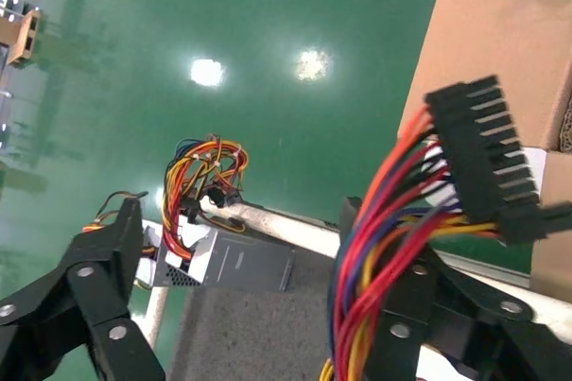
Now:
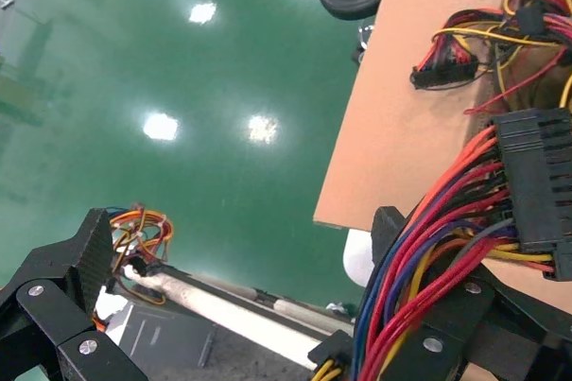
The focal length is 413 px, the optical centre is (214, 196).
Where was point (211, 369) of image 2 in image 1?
[292, 292]
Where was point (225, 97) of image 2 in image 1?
[275, 31]
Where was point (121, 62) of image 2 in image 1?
[163, 6]
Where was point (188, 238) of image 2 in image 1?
[250, 179]
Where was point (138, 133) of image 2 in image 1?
[186, 79]
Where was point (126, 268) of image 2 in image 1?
[202, 201]
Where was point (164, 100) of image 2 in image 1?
[209, 42]
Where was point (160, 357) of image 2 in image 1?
[244, 281]
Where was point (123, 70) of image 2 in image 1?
[166, 14]
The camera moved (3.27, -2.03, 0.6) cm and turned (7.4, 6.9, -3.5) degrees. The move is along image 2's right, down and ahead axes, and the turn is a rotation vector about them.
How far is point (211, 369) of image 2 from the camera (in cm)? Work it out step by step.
In image 1: (292, 292)
Lens distortion: small
Corrected for the turn = (292, 292) rotated by (-7.4, -6.9, 3.5) degrees = (236, 352)
Shift in x = 236 − 211 = 25 px
Pixels from centre = 236 − 214 = 22 px
Depth = (focal length × move right − pixels from centre × move ahead) ÷ shift = (413 × 3.27 − 22 × 0.6) ÷ 25 = (1350.51 − 13.2) ÷ 25 = 1337.31 ÷ 25 = 53.5 cm
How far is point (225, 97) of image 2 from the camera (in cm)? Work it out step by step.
In image 1: (275, 31)
Lens distortion: small
Corrected for the turn = (275, 31) rotated by (-7.4, -6.9, 3.5) degrees = (231, 94)
Shift in x = 231 − 225 = 6 px, too small to triangulate
Estimated depth ≈ 201.2 cm
